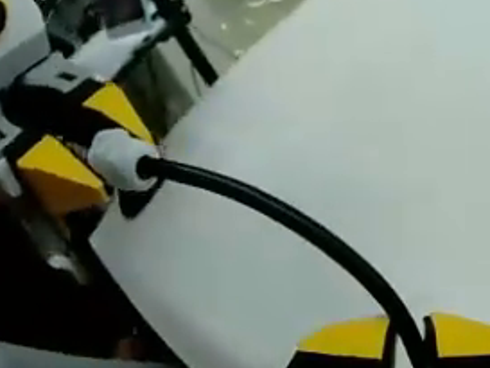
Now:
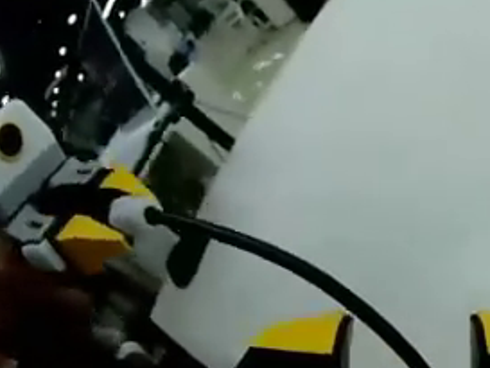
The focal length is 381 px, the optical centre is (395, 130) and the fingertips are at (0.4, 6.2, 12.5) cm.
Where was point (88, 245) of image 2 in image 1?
[56, 182]
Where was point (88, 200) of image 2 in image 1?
[66, 119]
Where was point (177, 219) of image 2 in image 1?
[173, 168]
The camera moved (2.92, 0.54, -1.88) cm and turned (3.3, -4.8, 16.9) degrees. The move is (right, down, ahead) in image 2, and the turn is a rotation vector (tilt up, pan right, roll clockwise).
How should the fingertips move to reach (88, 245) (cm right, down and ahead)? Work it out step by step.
In image 1: (56, 182)
Lens distortion: too large to triangulate
Depth ~ 13.5 cm
Right of the camera ~ -15.0 cm
Down from the camera ~ 5.6 cm
Offset = (right, down, depth) - fingertips = (-15.0, 5.6, 13.5) - (0.4, 6.2, 12.5) = (-15.4, -0.6, 1.0) cm
Would closing now pinch that exact spot? no
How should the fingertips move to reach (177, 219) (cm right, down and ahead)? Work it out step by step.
In image 1: (173, 168)
Lens distortion: too large to triangulate
Depth ~ 13.4 cm
Right of the camera ~ -8.9 cm
Down from the camera ~ 3.6 cm
Offset = (right, down, depth) - fingertips = (-8.9, 3.6, 13.4) - (0.4, 6.2, 12.5) = (-9.3, -2.6, 0.9) cm
Would closing now pinch that exact spot? no
